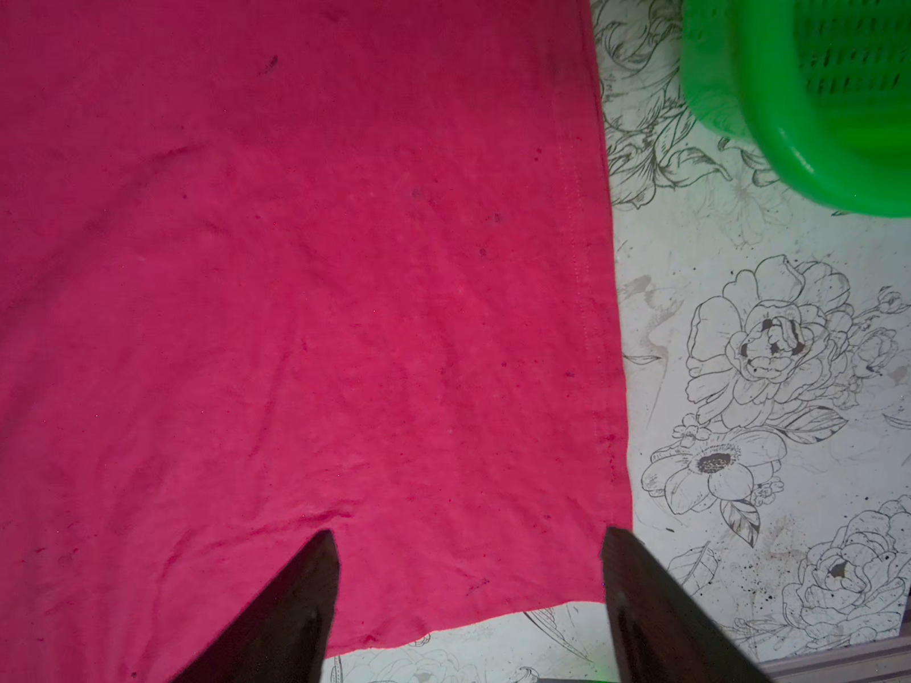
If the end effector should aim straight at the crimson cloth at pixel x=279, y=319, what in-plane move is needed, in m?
Left 0.109 meters and up 0.001 meters.

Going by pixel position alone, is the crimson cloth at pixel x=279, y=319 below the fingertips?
No.

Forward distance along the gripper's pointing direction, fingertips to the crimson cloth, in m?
Approximately 0.131 meters.

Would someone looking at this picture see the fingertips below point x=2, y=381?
Yes.

